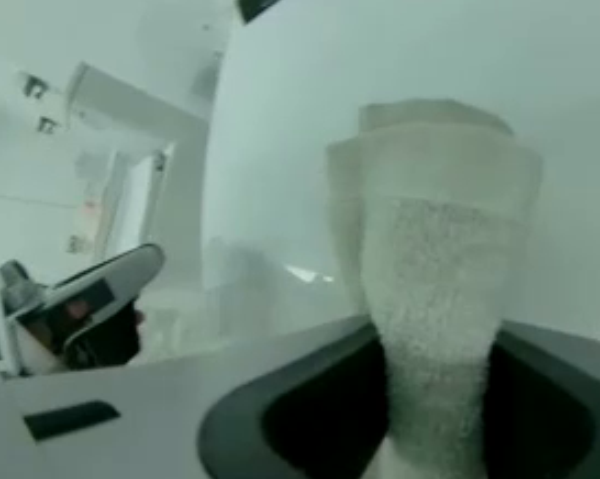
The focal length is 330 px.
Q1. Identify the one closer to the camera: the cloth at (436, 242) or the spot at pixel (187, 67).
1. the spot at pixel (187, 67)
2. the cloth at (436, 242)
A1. 2

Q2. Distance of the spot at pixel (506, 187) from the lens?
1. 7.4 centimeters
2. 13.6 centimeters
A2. 1

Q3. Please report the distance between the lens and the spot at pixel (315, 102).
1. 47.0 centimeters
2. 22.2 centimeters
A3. 2

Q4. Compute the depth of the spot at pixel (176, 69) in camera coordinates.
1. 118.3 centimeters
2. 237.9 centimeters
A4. 1

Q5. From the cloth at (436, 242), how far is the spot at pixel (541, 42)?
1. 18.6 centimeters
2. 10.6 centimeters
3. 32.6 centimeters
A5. 2

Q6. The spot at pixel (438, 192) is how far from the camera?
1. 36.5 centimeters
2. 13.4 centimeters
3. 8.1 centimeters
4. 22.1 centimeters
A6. 3

